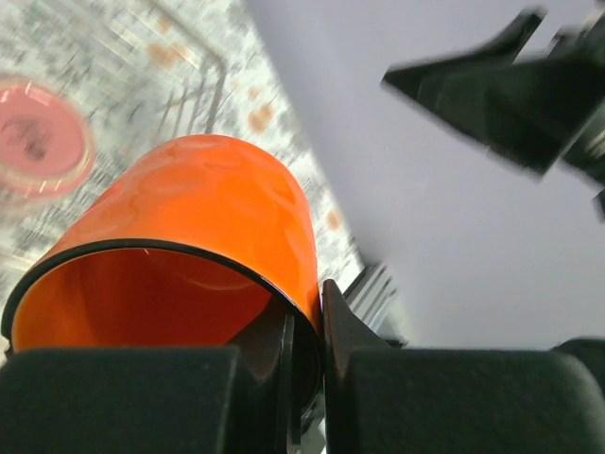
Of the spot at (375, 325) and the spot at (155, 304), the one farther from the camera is the spot at (375, 325).
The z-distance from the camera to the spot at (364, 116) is 788 mm.
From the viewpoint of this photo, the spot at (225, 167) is 135 mm away.
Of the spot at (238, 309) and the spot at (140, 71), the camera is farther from the spot at (140, 71).
